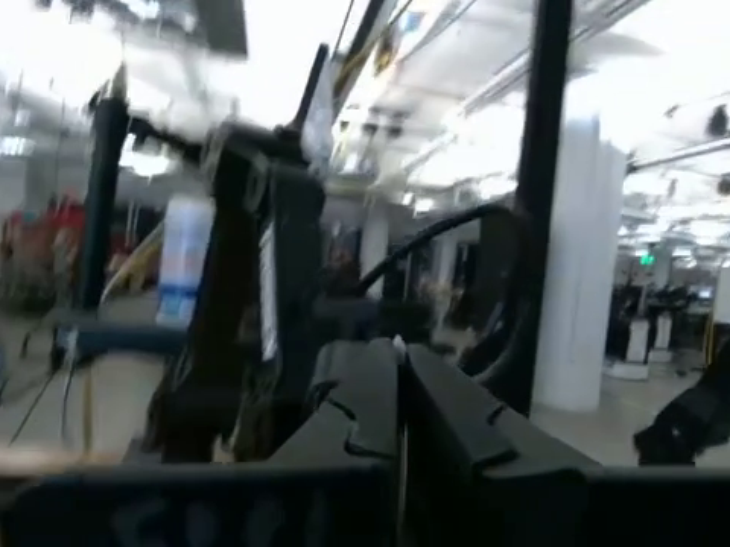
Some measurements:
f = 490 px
Input: Do you think point column 593, row 234 or point column 122, row 348 is closer to the camera?
Output: point column 122, row 348
Input: Please give distance of point column 493, row 458 from point column 668, row 41. Report lengths in centimeters.
Output: 423
Input: From the camera, how far is point column 659, row 125 in centimeters?
Output: 427
Input: the depth at point column 668, row 41 in centimeters?
Output: 338
Input: Depth estimate for point column 557, row 377, please. Report lengths in centimeters.
Output: 381
Input: How far is point column 551, row 216 beyond point column 493, row 458 as seen from the camera in centimeters?
Output: 50
